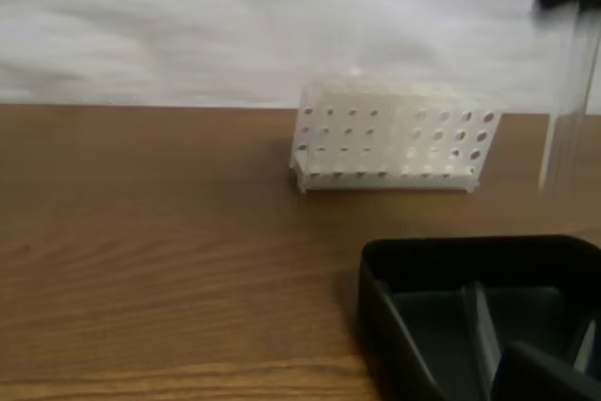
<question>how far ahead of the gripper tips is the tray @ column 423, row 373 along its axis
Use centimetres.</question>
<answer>13.3 centimetres.</answer>
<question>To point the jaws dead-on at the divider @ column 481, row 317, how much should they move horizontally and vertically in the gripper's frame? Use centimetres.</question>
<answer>Right by 16.4 centimetres / down by 17.0 centimetres.</answer>
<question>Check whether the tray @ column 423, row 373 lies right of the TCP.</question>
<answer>Yes.</answer>
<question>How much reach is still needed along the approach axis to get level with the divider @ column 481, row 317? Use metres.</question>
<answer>0.214 metres.</answer>
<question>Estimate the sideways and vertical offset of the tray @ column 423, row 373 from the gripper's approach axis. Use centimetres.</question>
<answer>Right by 9.6 centimetres / down by 13.8 centimetres.</answer>
